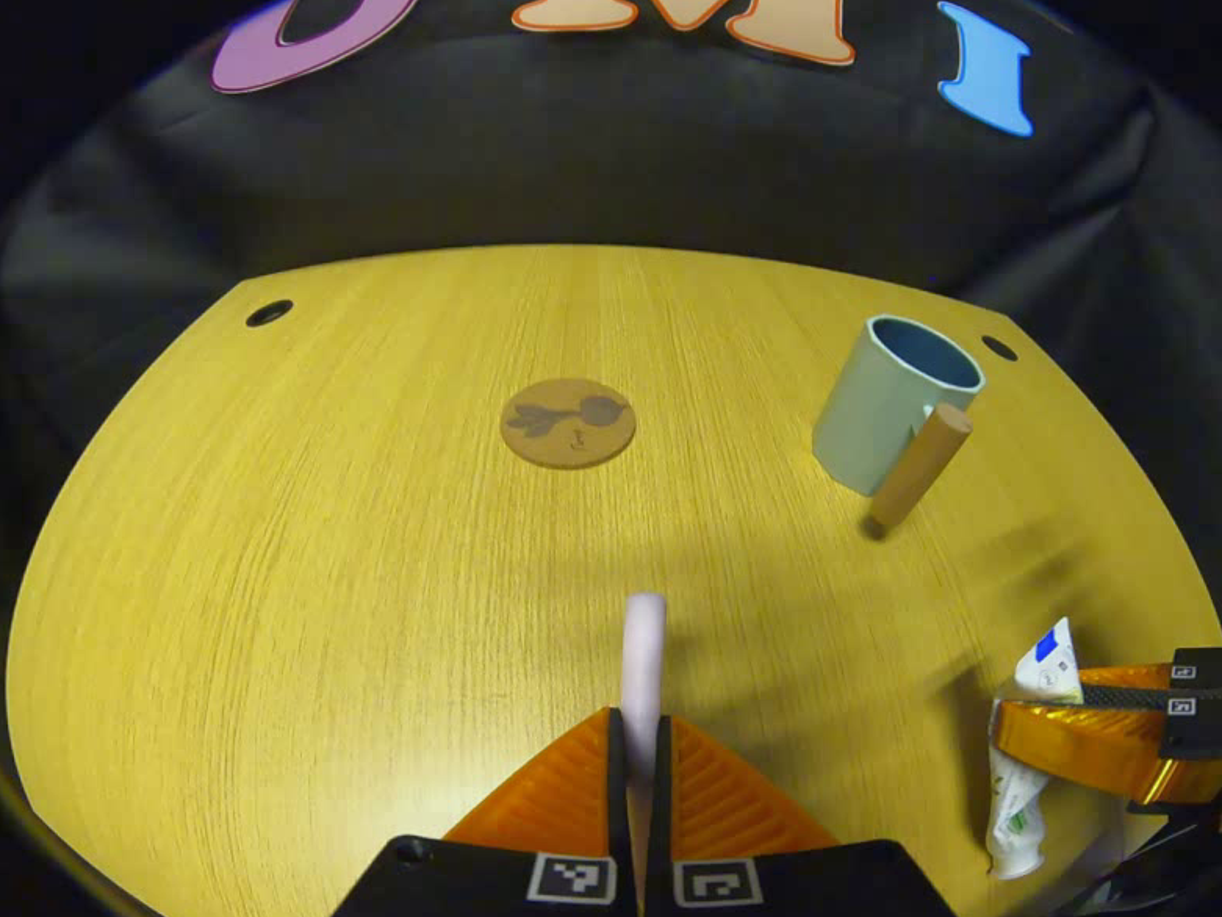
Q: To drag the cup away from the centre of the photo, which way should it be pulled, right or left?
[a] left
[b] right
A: b
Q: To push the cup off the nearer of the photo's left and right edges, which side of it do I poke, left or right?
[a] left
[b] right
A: a
